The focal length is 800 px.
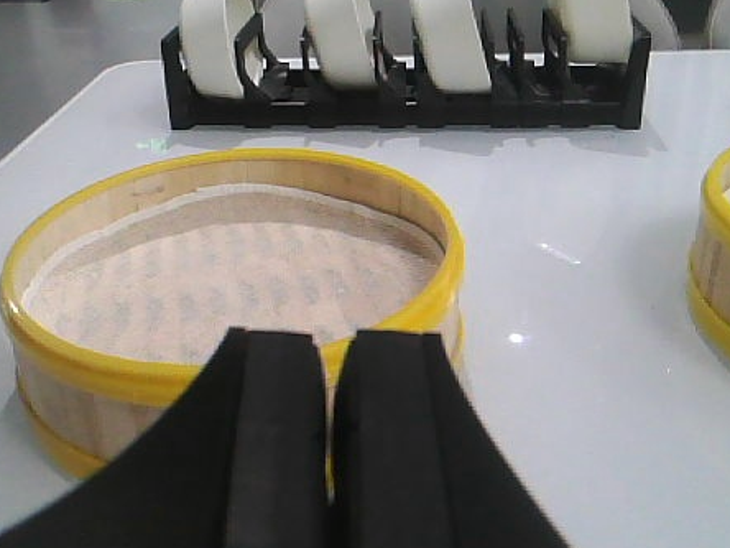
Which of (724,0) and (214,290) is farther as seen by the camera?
(724,0)

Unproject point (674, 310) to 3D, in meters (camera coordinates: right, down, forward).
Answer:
(0.166, 0.019, 0.447)

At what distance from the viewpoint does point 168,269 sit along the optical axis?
440 mm

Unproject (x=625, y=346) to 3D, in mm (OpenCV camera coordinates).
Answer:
(131, 36, 419)

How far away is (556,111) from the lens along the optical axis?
667 mm

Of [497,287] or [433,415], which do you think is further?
[497,287]

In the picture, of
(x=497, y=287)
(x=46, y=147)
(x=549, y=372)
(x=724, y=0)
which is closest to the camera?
(x=549, y=372)

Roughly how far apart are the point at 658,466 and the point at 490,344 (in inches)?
4.03

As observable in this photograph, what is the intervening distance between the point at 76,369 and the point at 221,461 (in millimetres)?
244

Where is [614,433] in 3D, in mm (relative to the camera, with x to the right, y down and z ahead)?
(108, 69, 366)

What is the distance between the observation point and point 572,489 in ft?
1.110

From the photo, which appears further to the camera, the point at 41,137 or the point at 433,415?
the point at 41,137

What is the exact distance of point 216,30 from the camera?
0.654 metres

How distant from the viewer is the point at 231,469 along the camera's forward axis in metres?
0.084

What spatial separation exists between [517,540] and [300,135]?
625mm

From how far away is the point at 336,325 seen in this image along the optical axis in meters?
0.392

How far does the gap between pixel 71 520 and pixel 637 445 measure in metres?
0.324

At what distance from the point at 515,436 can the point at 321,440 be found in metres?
0.286

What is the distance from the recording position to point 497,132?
2.228ft

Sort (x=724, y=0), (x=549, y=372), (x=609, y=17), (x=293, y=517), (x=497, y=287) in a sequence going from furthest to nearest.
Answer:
1. (x=724, y=0)
2. (x=609, y=17)
3. (x=497, y=287)
4. (x=549, y=372)
5. (x=293, y=517)

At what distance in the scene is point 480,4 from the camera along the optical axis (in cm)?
98.2

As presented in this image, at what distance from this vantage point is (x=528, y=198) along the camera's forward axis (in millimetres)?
568

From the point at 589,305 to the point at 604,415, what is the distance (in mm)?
90
